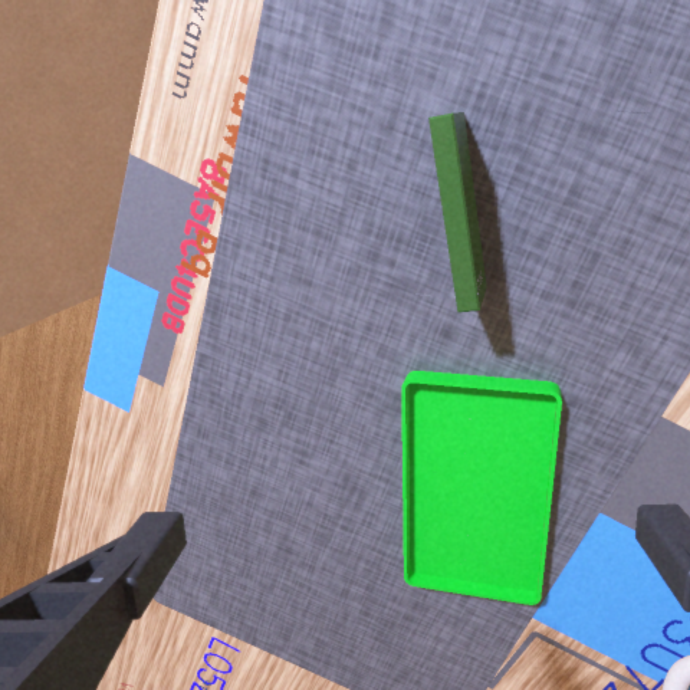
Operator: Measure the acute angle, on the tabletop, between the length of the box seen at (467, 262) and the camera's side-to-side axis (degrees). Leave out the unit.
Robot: 77
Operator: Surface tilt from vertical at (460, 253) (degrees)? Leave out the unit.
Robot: 90
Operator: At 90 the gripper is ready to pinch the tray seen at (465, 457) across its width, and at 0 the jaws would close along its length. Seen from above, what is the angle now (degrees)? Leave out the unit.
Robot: 89
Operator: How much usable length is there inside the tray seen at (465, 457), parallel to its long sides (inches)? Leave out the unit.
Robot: 4.9
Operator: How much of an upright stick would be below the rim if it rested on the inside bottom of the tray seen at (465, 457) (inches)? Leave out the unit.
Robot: 0.3
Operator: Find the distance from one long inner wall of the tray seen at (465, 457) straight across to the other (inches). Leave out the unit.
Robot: 2.8
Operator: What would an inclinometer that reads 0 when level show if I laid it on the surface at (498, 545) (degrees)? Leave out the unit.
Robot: 0
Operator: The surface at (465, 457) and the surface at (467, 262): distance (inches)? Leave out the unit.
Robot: 4.5
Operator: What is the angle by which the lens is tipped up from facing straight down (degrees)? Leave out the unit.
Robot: 29
